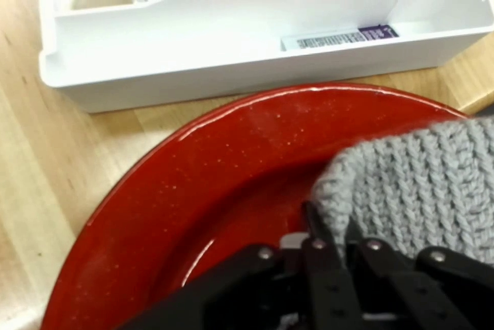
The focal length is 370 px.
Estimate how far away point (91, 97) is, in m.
0.168
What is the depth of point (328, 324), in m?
0.081
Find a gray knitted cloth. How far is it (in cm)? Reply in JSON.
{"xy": [467, 185], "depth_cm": 15.8}
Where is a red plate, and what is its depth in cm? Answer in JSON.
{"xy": [209, 197], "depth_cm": 16.4}
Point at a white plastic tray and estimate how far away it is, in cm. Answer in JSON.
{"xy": [152, 51], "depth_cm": 16.5}
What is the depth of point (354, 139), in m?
0.176
